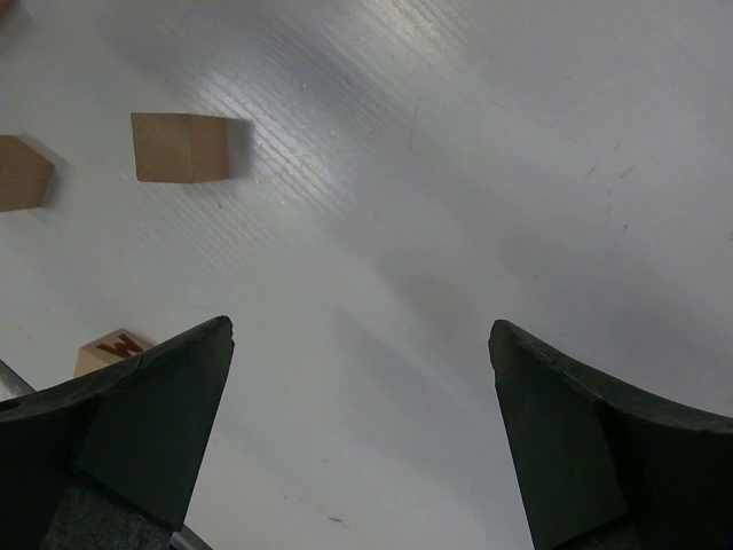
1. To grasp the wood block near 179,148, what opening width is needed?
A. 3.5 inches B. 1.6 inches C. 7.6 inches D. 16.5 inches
B
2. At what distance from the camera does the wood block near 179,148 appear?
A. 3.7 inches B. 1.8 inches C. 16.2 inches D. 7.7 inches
D
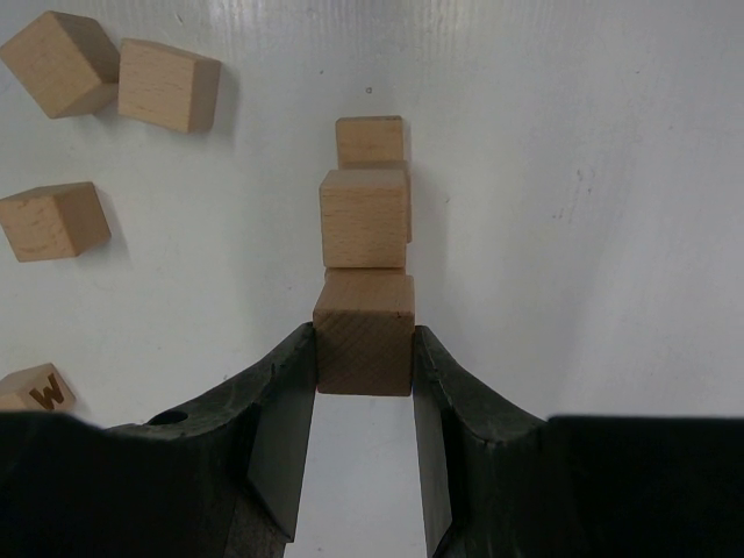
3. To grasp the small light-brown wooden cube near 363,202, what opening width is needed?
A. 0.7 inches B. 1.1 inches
B
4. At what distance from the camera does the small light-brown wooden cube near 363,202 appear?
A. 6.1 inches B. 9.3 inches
A
